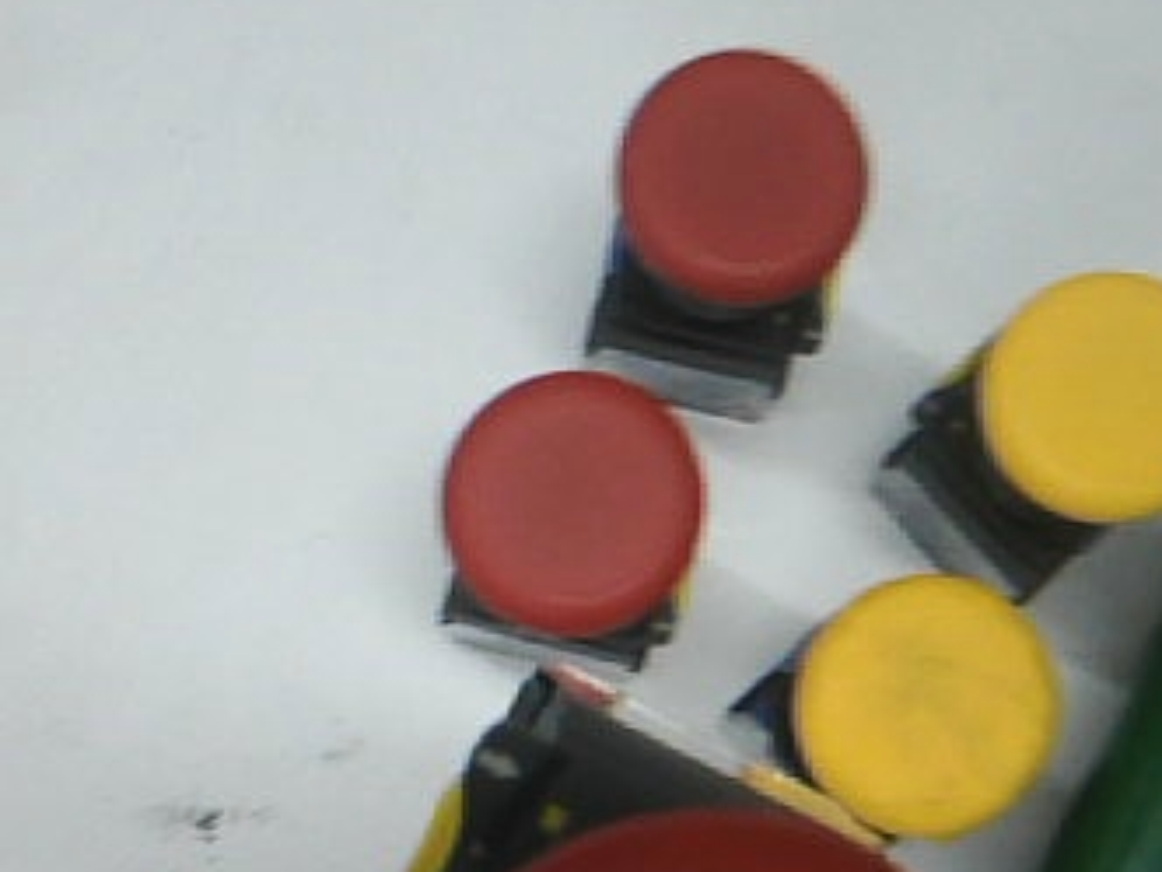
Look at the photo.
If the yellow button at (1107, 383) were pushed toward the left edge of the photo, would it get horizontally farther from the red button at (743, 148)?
no
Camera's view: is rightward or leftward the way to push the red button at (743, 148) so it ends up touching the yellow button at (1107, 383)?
rightward
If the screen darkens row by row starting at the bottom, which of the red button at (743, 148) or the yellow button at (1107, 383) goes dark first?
the yellow button
